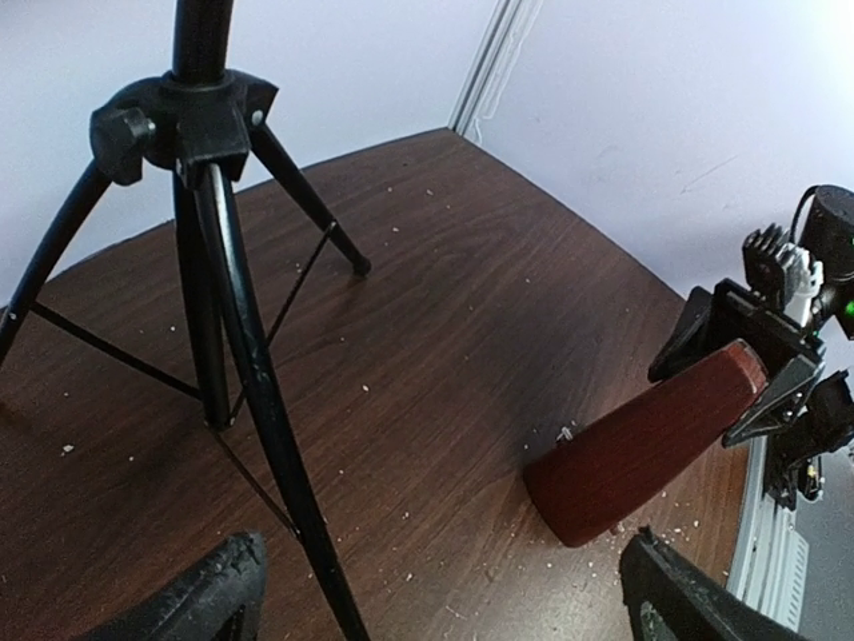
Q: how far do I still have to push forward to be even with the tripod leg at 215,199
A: Roughly 68 mm ahead of the tips.
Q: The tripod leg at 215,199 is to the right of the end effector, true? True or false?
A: false
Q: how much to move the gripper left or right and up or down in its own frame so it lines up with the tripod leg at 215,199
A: The gripper should go 73 mm to the left and 72 mm up.
